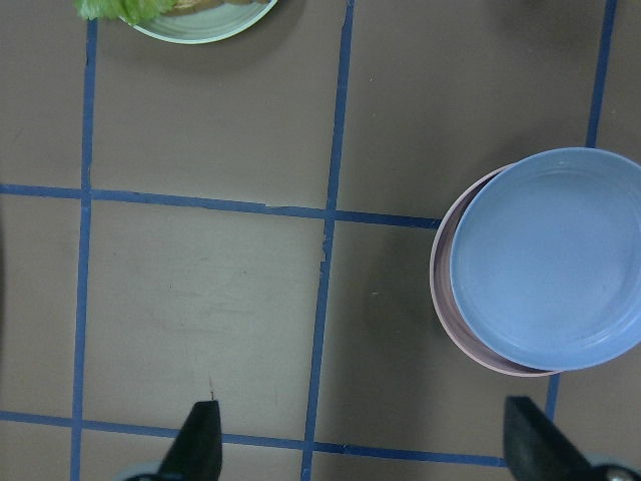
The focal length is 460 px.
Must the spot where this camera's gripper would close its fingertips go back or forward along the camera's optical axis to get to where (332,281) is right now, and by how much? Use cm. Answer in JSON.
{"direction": "forward", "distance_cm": 30.3}

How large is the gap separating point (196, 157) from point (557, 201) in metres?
0.35

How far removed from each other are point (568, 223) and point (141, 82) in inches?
17.08

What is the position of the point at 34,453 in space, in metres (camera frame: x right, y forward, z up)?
(-0.306, 0.485, -0.226)

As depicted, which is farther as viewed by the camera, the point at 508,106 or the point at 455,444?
the point at 455,444

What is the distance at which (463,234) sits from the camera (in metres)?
0.43

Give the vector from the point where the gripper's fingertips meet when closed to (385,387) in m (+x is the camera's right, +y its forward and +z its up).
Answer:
(0.050, 0.312, -0.092)

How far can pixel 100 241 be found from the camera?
0.46 metres

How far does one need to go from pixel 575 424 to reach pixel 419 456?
0.16 m

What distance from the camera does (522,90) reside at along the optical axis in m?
0.44

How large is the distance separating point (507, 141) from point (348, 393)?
0.30m

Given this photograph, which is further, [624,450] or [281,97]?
[624,450]

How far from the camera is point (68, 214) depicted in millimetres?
458

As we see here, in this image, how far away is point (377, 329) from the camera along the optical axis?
467mm

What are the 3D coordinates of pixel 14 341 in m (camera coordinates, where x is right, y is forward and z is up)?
(-0.319, 0.473, -0.104)

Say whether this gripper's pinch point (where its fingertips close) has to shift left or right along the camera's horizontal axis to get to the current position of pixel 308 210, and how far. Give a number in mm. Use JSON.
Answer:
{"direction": "left", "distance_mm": 28}

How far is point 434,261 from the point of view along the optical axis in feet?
1.43

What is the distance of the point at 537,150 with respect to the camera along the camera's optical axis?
449mm

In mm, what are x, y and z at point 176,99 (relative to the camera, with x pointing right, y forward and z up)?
(-143, 447, 135)

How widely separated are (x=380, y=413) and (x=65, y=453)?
0.33 meters

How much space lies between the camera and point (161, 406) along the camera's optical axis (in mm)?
478

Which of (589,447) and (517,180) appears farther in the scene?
(589,447)

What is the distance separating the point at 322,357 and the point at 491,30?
0.36m

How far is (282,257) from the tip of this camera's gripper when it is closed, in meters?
0.31

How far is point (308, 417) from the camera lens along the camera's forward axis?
477 millimetres
